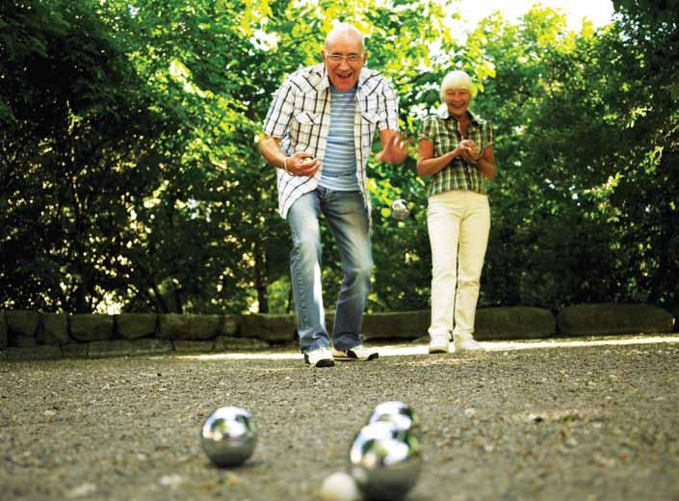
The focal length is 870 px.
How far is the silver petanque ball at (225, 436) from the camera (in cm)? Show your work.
Opposite edges: (228, 406), (228, 468)
Real size ≈ 15.2 cm
Size in pixels = 468 - 406 = 62 px
Depth = focal length × real size / size in pixels = 870 × 15.2 / 62 = 213.3 cm
